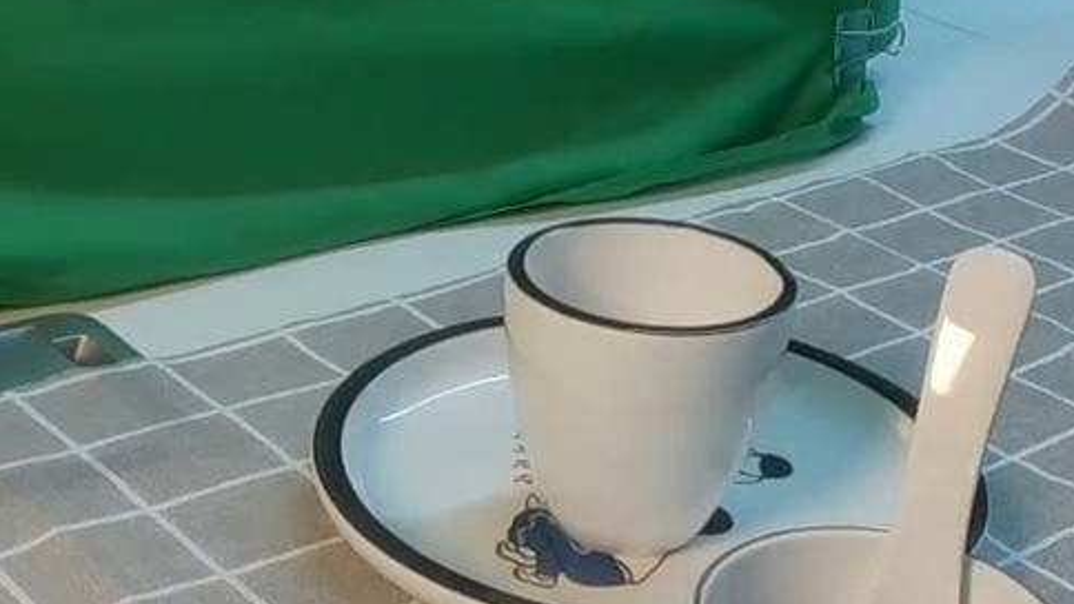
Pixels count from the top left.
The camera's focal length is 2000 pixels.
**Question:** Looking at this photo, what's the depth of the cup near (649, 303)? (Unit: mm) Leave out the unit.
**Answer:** 541

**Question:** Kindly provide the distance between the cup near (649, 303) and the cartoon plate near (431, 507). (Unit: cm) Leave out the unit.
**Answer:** 8.4

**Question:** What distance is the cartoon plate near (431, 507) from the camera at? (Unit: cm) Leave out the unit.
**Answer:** 55.6

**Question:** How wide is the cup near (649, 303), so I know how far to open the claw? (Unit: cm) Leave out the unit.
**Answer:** 6.4

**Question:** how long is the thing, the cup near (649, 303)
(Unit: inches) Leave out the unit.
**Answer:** 3.6

